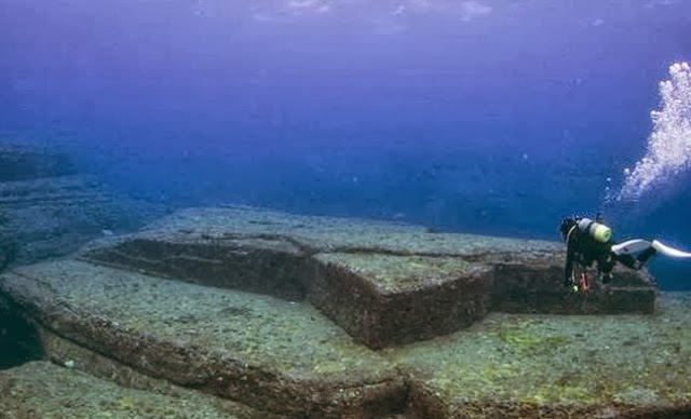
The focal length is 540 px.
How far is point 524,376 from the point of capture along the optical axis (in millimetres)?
4266

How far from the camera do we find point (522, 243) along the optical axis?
23.9ft

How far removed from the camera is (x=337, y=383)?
13.8 ft

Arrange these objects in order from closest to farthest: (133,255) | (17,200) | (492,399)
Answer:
1. (492,399)
2. (133,255)
3. (17,200)

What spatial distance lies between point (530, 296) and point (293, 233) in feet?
10.4

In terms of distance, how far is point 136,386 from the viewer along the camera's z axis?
190 inches

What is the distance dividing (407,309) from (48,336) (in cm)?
396

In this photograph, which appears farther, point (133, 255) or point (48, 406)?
point (133, 255)

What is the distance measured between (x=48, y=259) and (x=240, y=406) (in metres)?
5.89

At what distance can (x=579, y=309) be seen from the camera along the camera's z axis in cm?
623

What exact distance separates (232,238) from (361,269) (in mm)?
2594

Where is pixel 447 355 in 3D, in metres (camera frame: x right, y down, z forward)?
(0.90, 1.28, 4.71)

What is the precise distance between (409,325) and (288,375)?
51.1 inches

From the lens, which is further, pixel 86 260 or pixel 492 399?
pixel 86 260

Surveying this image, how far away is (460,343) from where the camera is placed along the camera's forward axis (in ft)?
16.5

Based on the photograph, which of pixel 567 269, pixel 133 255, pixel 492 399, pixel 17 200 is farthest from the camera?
pixel 17 200

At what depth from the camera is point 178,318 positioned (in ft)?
17.8

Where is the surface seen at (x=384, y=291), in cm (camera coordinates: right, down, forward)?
(36, 74, 484)

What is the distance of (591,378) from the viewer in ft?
13.9

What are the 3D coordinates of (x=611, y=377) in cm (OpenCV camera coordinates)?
(211, 133, 425)

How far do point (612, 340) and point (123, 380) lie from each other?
4628 millimetres

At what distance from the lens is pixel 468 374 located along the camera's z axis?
431 cm

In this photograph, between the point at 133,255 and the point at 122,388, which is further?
the point at 133,255
